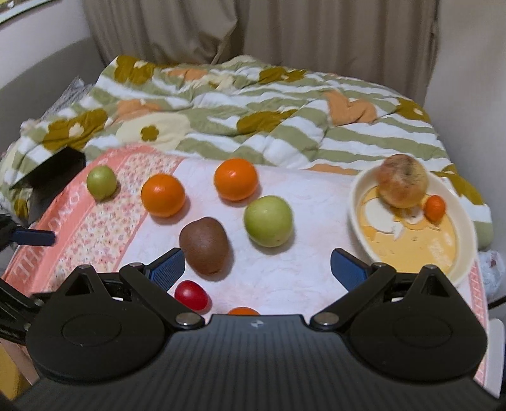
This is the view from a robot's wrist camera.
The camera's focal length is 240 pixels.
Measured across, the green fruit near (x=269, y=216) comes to 5.1 centimeters.
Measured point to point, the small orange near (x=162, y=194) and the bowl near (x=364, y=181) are 25.7 centimeters apart.
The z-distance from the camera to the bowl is 29.2 centimeters.
